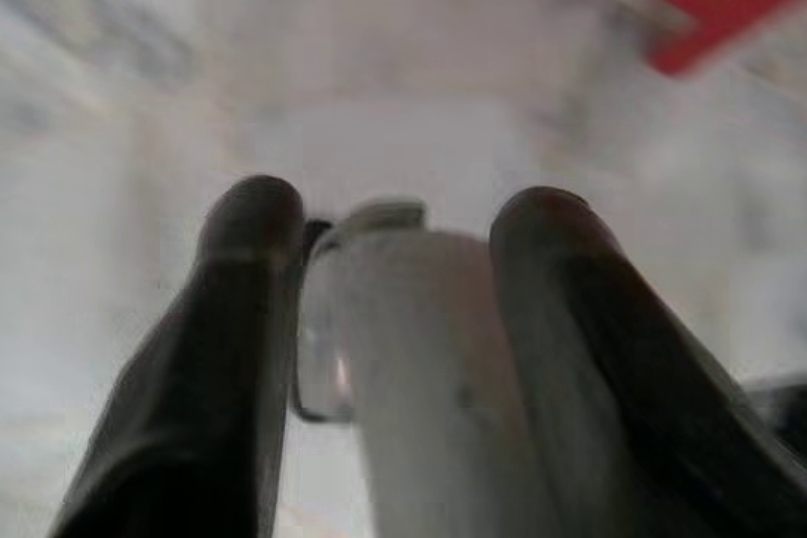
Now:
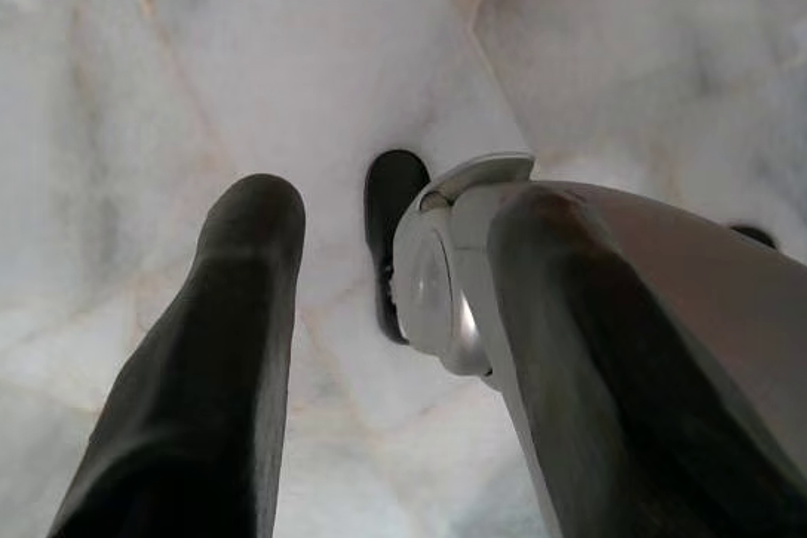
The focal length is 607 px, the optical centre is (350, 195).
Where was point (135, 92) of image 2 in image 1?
[199, 204]
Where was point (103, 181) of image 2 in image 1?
[156, 293]
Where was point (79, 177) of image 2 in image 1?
[132, 286]
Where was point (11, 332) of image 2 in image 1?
[41, 445]
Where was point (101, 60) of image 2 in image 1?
[167, 167]
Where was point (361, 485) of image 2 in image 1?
out of view
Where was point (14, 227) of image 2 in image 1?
[57, 333]
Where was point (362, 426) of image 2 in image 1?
out of view
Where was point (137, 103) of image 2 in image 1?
[200, 214]
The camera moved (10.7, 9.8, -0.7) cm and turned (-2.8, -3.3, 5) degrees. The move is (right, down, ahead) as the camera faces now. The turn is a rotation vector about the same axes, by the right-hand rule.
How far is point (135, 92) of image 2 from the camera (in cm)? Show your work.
In image 1: (199, 204)
Lens distortion: small
Without the rotation = (199, 204) rotated by (2.8, 3.3, -5) degrees = (236, 186)
Parallax in x = 236 - 135 = 101 px
Pixels from centre = 236 - 350 = -114 px
Depth = (focal length * move right - pixels from centre * move ahead) / parallax = (607 * 10.7 - (-114) * (-0.7)) / 101 = (6494.9 - 79.8) / 101 = 6415.1 / 101 = 63.5 cm
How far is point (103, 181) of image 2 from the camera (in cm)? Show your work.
In image 1: (156, 293)
Lens distortion: small
Without the rotation = (156, 293) rotated by (2.8, 3.3, -5) degrees = (203, 276)
Parallax in x = 203 - 103 = 100 px
Pixels from centre = 203 - 350 = -147 px
Depth = (focal length * move right - pixels from centre * move ahead) / parallax = (607 * 10.7 - (-147) * (-0.7)) / 100 = (6494.9 - 102.9) / 100 = 6392 / 100 = 63.9 cm
